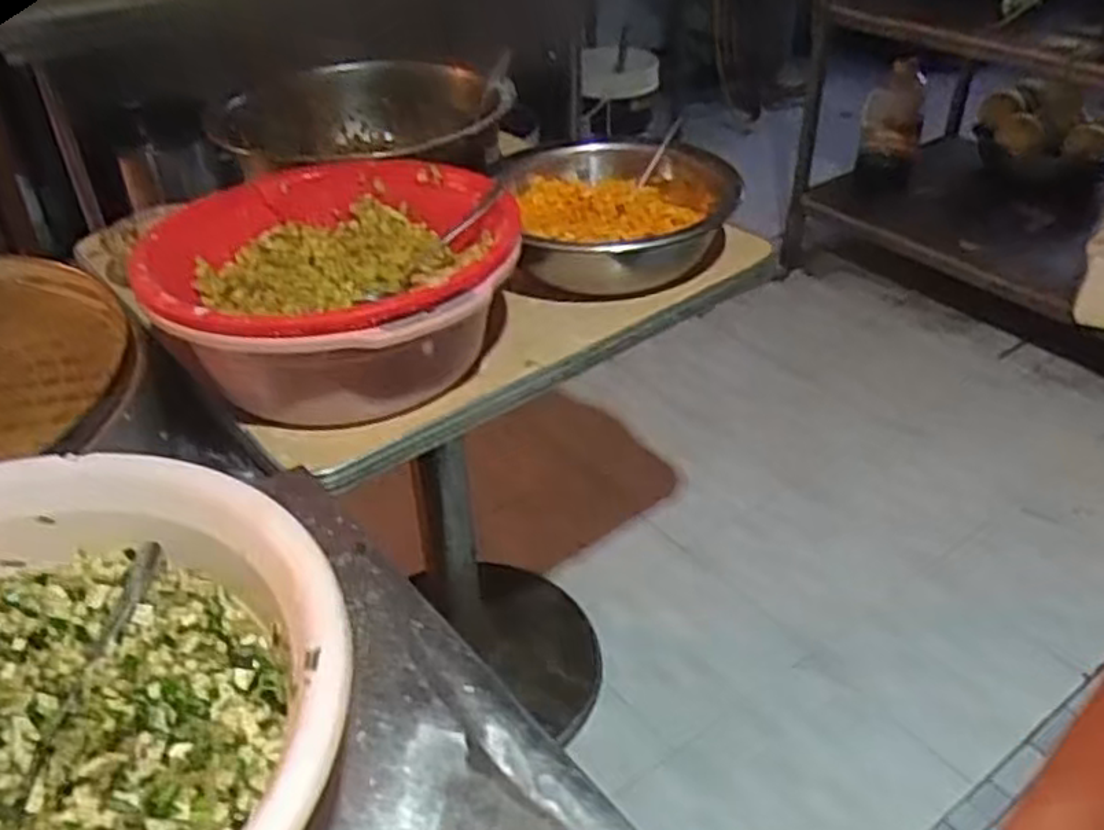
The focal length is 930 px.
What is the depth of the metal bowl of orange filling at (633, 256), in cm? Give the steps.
Edge pixels: (515, 179), (743, 181)
True size ≈ 24.3 cm
Size in pixels = √((743 − 515)² + (181 − 179)²) = 228 px
Depth = focal length × true size ÷ size in pixels = 930 × 24.3 ÷ 228 = 99.1 cm
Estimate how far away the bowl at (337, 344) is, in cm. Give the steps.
Edge pixels: (130, 286), (522, 230)
True size ≈ 35.1 cm
Size in pixels = √((522 − 130)² + (286 − 230)²) = 396 px
Depth = focal length × true size ÷ size in pixels = 930 × 35.1 ÷ 396 = 82.4 cm
